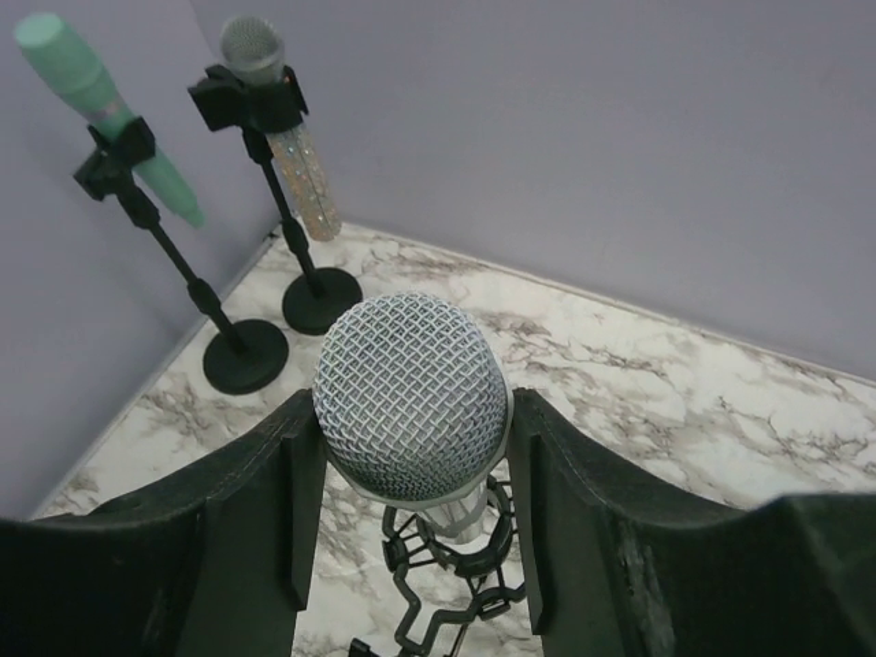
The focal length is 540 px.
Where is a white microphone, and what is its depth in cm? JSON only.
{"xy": [412, 390], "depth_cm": 12.4}
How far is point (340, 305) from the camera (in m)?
0.711
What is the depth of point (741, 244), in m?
0.551
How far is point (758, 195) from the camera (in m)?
0.502
